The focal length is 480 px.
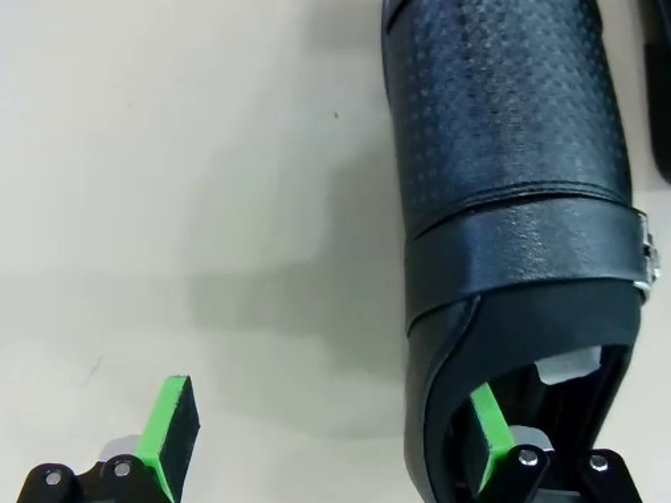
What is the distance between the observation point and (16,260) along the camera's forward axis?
197 millimetres

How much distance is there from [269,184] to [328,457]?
149 millimetres

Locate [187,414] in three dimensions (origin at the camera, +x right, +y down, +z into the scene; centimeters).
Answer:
(-4.1, 4.5, 12.4)

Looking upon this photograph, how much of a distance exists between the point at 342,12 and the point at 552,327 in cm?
13.5

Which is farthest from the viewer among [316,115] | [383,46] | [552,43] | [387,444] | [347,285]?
[387,444]

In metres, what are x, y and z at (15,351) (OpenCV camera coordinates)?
(-0.172, 0.055, 0.215)

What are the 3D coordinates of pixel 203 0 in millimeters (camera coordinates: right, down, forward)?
(-51, -97, 164)

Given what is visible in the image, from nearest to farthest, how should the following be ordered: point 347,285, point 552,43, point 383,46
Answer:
point 552,43
point 383,46
point 347,285

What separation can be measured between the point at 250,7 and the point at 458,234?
0.387 feet

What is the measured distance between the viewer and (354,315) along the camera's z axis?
212 millimetres

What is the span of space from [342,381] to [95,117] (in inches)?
6.45

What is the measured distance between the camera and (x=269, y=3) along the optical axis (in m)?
0.166

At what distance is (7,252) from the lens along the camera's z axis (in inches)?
7.69

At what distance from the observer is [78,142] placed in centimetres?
18.0

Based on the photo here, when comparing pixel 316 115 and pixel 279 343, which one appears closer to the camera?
pixel 316 115

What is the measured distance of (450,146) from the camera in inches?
5.11

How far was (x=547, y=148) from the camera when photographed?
0.391 ft

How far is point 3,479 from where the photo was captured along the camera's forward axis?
0.252 metres

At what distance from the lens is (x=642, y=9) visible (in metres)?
0.167

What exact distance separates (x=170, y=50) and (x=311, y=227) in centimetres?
9.2

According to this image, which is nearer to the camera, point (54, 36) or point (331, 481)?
point (54, 36)

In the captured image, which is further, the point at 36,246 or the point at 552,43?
the point at 36,246

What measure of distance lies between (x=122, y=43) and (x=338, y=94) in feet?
0.296
